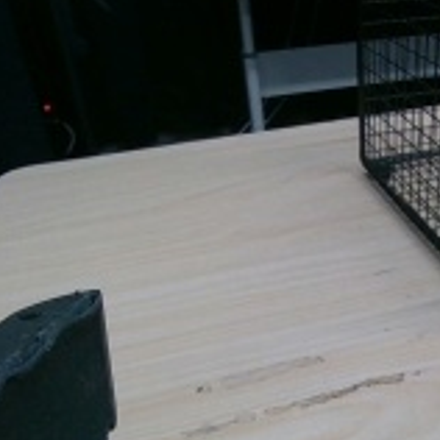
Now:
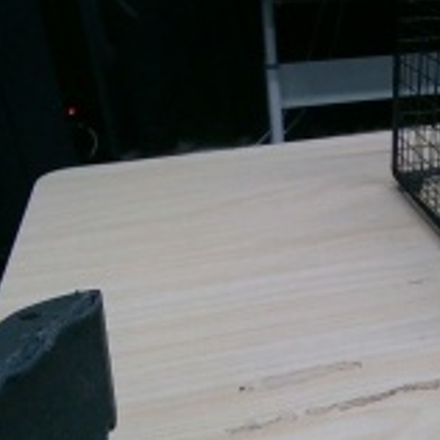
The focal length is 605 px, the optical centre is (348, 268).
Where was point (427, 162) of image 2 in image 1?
[393, 149]
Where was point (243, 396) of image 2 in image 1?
[201, 397]
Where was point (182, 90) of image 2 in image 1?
[159, 82]
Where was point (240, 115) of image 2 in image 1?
[219, 105]
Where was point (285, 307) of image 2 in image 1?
[248, 303]
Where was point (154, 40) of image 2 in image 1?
[129, 31]
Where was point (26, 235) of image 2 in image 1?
out of view
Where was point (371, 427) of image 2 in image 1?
[332, 425]
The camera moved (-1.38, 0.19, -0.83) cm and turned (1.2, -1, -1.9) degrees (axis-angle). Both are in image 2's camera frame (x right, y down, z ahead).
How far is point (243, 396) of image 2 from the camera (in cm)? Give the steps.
Same point in image 1: (201, 397)
Lens distortion: small
With the camera's turn undone = (201, 397) rotated by (-1.2, 1, 1.9) degrees = (207, 405)
Shift in x = 207 - 243 = -36 px
Pixels from centre = 207 - 348 = -141 px
Depth = (focal length * move right - pixels from centre * move ahead) / shift = (605 * (-1.38) - (-141) * (-0.83)) / (-36) = (-834.9 - 117.03) / (-36) = -951.93 / (-36) = 26.4 cm
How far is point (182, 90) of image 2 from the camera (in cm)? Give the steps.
Same point in image 1: (159, 82)
Lens distortion: small
With the camera's turn undone = (159, 82) rotated by (-1.2, 1, 1.9) degrees = (178, 91)
Shift in x = 178 - 182 = -4 px, too small to triangulate
Depth ~ 228.1 cm
